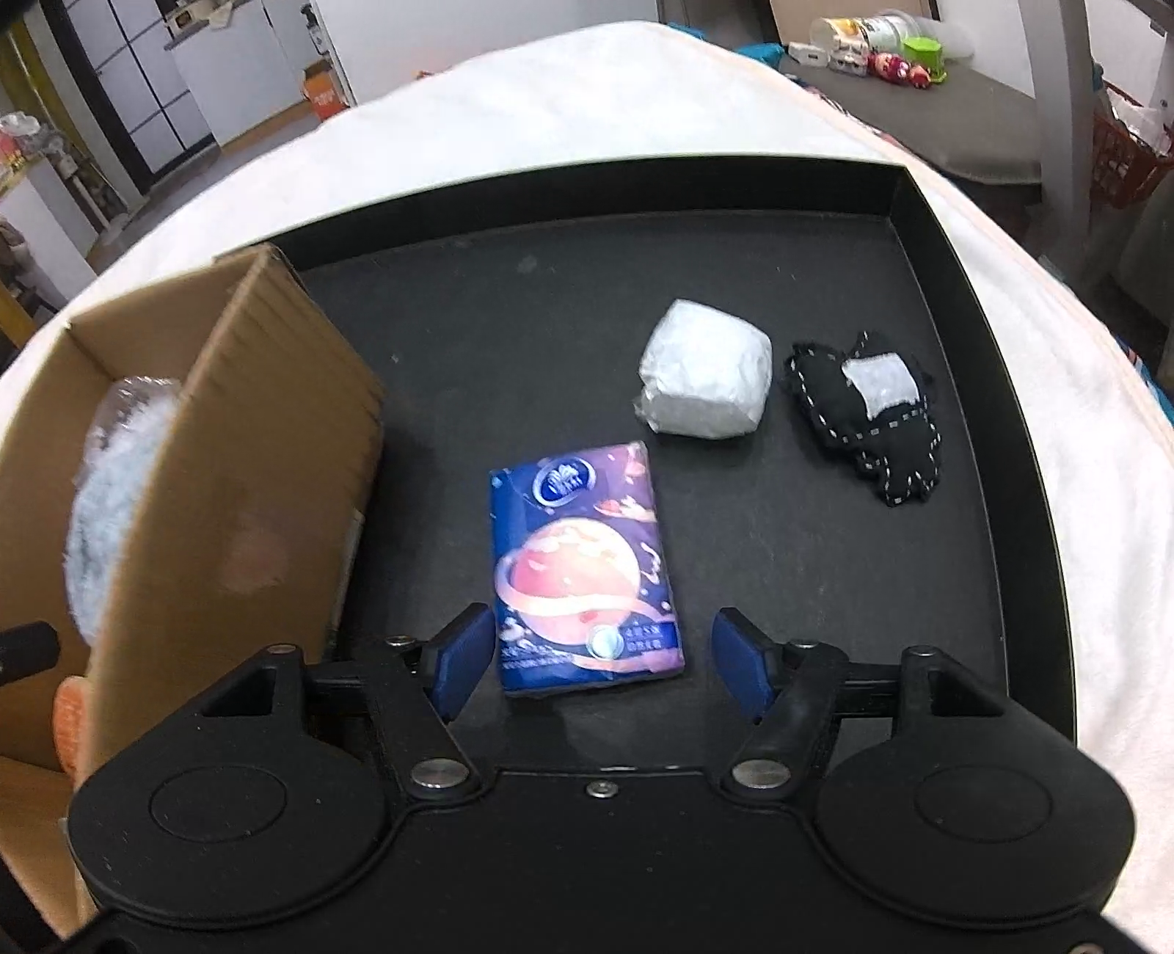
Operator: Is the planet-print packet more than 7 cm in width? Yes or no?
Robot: no
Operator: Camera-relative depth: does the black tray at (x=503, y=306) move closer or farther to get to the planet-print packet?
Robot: closer
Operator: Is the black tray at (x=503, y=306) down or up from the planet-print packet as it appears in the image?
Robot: up
